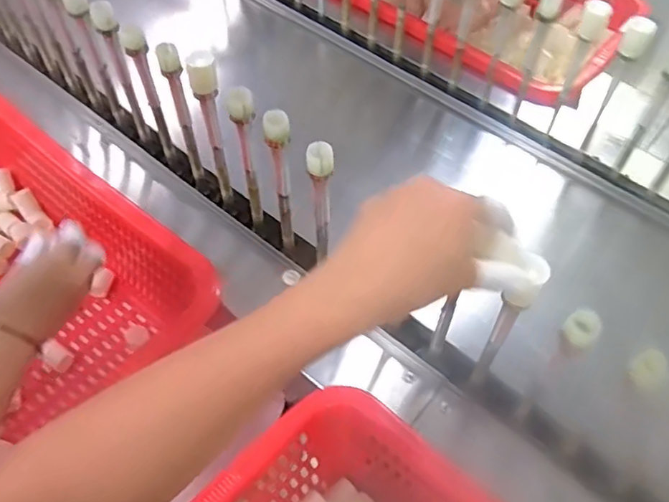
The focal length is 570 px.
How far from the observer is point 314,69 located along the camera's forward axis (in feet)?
3.195

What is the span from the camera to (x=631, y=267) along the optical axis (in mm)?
756

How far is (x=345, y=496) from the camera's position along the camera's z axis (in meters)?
0.639

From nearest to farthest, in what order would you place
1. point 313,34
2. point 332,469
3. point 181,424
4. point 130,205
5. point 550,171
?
point 181,424, point 332,469, point 130,205, point 550,171, point 313,34

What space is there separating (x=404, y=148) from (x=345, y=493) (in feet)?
1.625

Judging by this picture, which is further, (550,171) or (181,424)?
(550,171)

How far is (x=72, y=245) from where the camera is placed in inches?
22.08

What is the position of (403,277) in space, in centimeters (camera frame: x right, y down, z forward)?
(3.9, 1.5, 31.9)

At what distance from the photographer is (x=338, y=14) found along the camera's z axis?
88.7 centimetres

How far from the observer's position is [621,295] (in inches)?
30.44

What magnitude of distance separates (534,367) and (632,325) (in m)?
0.157

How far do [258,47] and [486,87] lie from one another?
47.2 centimetres

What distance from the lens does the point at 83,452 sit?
0.291 metres

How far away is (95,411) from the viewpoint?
0.302 metres

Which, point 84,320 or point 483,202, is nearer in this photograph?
point 483,202

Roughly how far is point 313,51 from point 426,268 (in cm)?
72.3

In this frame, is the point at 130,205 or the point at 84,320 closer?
the point at 130,205

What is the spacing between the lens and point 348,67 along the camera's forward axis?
0.919m

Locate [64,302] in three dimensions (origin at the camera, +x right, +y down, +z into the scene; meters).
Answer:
(-0.250, 0.048, 0.550)

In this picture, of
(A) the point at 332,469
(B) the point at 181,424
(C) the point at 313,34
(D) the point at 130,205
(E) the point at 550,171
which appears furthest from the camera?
(C) the point at 313,34

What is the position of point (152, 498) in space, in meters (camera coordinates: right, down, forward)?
(-0.094, 0.129, 0.304)

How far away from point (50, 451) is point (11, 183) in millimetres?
745

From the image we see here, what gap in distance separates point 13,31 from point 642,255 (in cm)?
94.3
